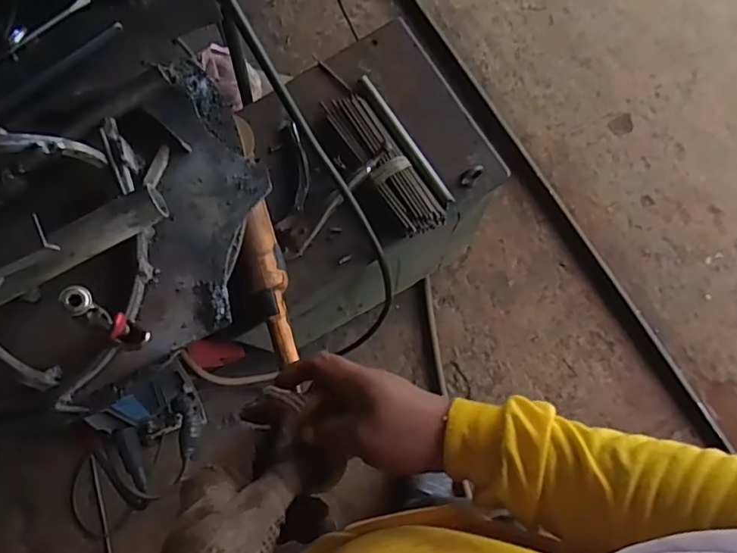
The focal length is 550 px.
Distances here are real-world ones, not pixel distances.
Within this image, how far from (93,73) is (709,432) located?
1313 millimetres

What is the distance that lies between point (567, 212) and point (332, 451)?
107.5cm

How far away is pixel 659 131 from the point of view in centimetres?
141.8

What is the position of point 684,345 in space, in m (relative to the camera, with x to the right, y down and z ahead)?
(0.705, 0.155, 1.271)

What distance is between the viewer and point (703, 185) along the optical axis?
137.6 cm

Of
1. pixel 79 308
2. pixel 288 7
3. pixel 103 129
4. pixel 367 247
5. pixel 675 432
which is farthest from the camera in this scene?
pixel 288 7

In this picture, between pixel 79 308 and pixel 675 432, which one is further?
pixel 675 432

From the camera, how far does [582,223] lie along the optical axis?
1.319 m

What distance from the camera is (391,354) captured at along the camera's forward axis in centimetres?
126.9

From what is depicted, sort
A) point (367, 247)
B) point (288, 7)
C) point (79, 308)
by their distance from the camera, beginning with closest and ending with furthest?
point (79, 308) → point (367, 247) → point (288, 7)

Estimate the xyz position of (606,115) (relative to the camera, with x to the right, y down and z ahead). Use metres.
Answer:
(0.593, -0.403, 1.414)

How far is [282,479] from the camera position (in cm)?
38.4

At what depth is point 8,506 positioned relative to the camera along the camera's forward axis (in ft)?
3.968

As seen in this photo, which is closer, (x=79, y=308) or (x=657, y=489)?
(x=79, y=308)

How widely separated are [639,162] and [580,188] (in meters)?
0.171

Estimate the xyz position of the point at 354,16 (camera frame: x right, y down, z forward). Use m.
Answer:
(-0.040, -0.705, 1.500)

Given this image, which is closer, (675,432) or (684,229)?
(675,432)

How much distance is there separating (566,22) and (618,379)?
939 millimetres

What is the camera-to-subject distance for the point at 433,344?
126.8 centimetres

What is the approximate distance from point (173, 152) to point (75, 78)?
156mm

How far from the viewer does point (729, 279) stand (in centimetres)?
131.8

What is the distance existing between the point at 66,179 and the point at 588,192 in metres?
1.179

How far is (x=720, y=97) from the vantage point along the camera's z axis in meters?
1.456
